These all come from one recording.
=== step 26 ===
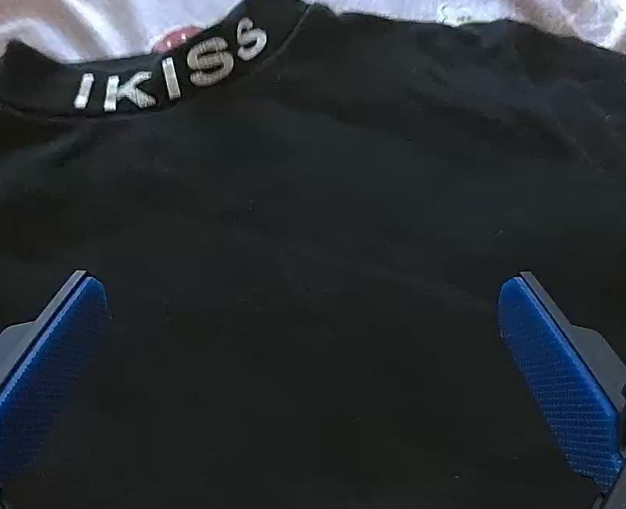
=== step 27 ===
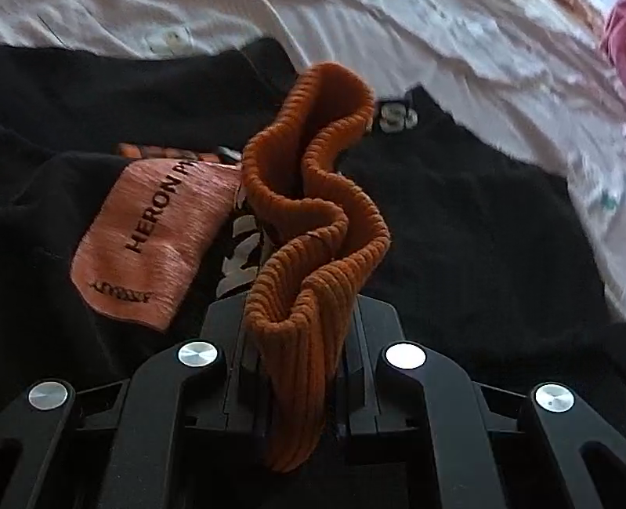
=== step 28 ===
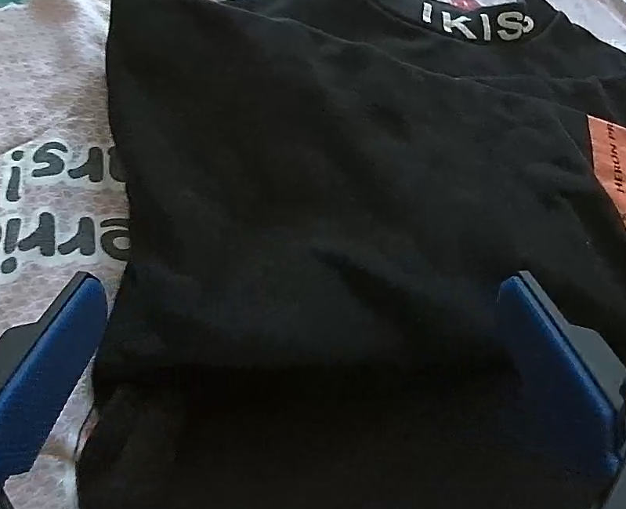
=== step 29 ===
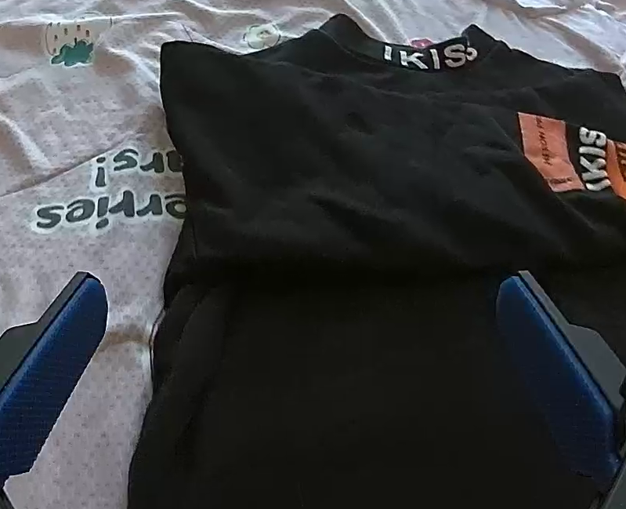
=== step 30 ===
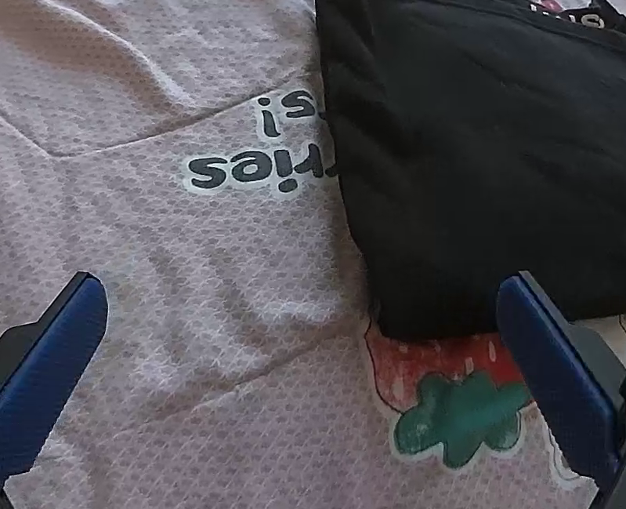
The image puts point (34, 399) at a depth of 7.8 cm.
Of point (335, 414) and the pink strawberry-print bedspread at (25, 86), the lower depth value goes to point (335, 414).
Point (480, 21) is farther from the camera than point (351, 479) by 9.1 cm.
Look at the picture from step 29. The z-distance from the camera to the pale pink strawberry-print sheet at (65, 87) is 29.3 cm.
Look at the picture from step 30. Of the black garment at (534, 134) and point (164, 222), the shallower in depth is point (164, 222).
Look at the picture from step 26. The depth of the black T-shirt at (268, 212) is 17.4 cm.
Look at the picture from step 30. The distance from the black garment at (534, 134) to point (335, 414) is 16.5 cm.
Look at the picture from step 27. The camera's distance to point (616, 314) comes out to 32.3 cm.
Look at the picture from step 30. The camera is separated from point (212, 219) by 19.3 cm.
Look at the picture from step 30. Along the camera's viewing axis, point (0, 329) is 15.6 cm out.
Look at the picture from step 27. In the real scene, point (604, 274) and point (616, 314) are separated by 4.2 cm, point to point.
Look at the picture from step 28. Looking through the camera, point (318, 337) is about 14.5 cm away.
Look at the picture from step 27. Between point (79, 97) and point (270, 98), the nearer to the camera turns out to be point (79, 97).
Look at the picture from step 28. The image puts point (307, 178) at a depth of 16.9 cm.
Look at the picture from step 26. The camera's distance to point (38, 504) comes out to 12.5 cm.
